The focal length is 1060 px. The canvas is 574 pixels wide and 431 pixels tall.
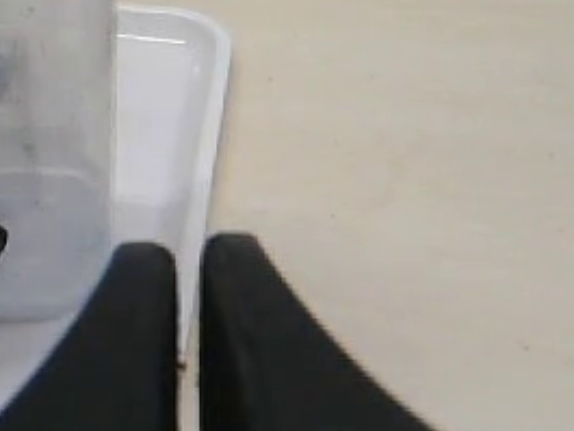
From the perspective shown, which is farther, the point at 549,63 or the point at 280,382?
the point at 549,63

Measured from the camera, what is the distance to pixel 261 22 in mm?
517

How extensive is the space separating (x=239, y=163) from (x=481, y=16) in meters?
0.171

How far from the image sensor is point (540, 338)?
0.381 meters

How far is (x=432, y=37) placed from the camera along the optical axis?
0.516 meters

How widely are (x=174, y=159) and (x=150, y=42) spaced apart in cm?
8.6

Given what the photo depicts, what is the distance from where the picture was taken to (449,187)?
0.435 metres

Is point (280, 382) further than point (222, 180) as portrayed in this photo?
No

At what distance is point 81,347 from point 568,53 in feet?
1.503

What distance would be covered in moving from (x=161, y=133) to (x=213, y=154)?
0.032 m

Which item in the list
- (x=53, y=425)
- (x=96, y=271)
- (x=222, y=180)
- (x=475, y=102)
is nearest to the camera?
(x=53, y=425)

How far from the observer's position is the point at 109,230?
0.370 meters

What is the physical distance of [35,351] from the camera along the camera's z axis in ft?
1.157

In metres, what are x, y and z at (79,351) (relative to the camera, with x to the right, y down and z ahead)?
(-0.017, 0.011, 0.090)

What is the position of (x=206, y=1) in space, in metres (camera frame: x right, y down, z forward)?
(-0.039, -0.107, 0.529)

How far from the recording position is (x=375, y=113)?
0.468m

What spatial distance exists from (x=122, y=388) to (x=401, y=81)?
41.6 centimetres

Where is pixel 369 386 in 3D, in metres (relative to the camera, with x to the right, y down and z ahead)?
(0.006, 0.013, 0.087)

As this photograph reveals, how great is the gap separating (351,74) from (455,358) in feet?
0.536

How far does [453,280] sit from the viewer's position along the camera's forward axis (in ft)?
1.302

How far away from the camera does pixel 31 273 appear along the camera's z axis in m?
0.355

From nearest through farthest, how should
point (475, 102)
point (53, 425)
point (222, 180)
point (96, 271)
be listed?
point (53, 425) → point (96, 271) → point (222, 180) → point (475, 102)

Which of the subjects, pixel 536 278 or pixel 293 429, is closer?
pixel 293 429
